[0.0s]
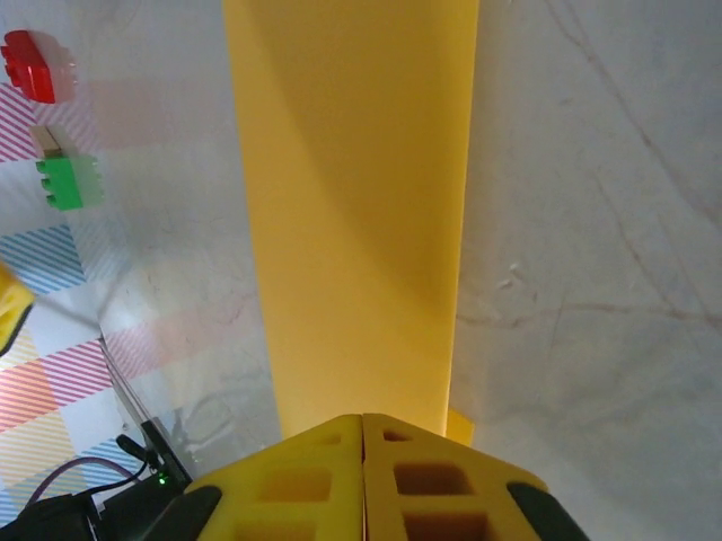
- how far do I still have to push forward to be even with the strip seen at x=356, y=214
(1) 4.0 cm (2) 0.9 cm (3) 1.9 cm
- (1) 4.0 cm
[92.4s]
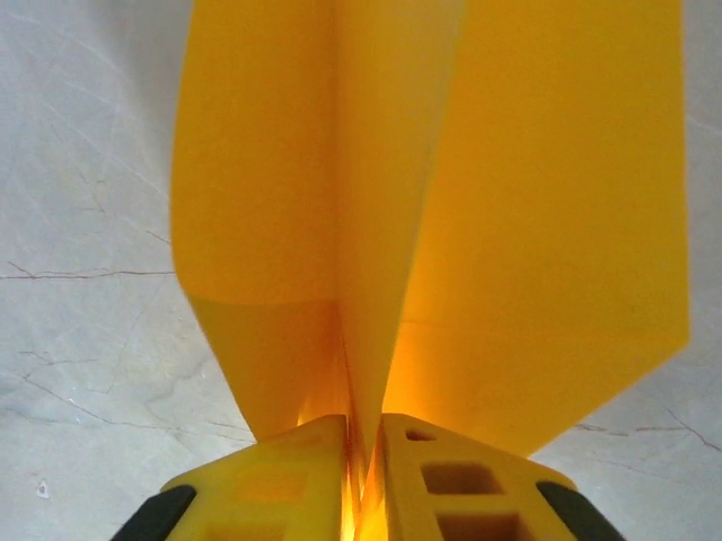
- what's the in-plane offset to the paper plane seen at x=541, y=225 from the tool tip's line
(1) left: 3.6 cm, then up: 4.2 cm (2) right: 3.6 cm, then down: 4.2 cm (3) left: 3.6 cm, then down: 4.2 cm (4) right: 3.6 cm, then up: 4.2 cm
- (4) right: 3.6 cm, then up: 4.2 cm
